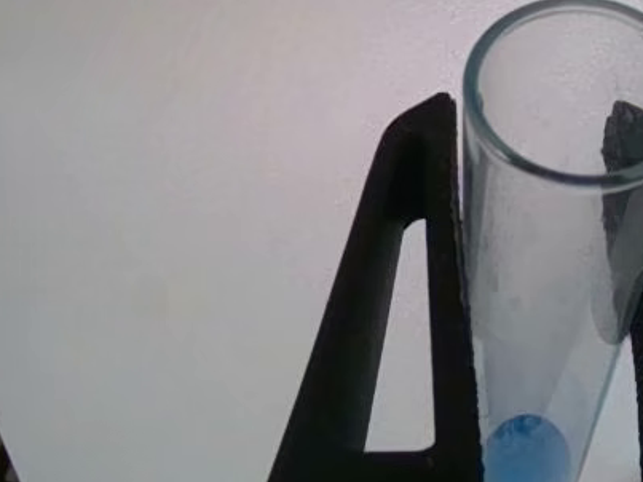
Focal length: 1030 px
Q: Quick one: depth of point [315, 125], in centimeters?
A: 29.4 centimeters.
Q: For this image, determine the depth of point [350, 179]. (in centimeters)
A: 28.9 centimeters.
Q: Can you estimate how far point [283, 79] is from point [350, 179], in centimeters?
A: 3.6 centimeters.
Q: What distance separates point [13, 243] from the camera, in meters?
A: 0.398 meters.
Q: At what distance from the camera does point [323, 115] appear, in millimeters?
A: 291 millimeters.
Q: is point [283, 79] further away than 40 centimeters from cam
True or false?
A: False.
